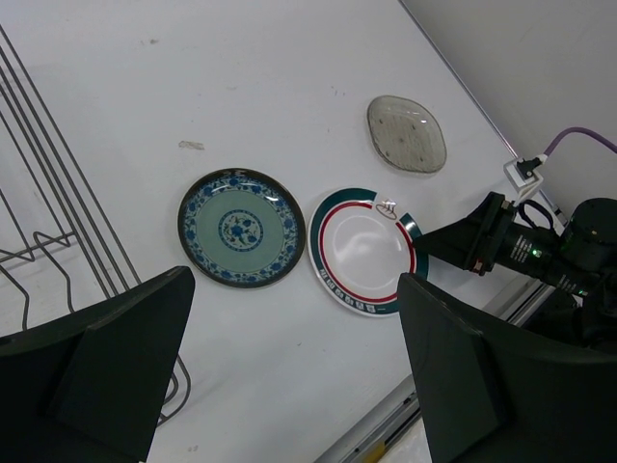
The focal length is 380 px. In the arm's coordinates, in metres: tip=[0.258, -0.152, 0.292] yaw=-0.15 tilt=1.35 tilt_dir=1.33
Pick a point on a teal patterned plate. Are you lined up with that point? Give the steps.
Teal patterned plate: at (241, 228)
Going straight down, the gripper lands at: (202, 361)
Error right in the picture ≈ 0.025 m
Error up in the picture ≈ 0.154 m
Picture right, in the arm's axes = (cos(yaw), sin(yaw)) = (cos(-0.15), sin(-0.15)) = (0.989, -0.149)
Picture up, in the arm's axes = (-sin(yaw), cos(yaw)) = (0.149, 0.989)
Move = error right × picture right + error up × picture up = 0.025 × (0.989, -0.149) + 0.154 × (0.149, 0.989) = (0.048, 0.149) m
Target = tip + move = (0.258, -0.152) + (0.048, 0.149) = (0.306, -0.003) m
Distance to move = √(0.048² + 0.149²) = 0.157 m
Lined up (within 0.02 m)? 0.157 ≥ 0.02, so no
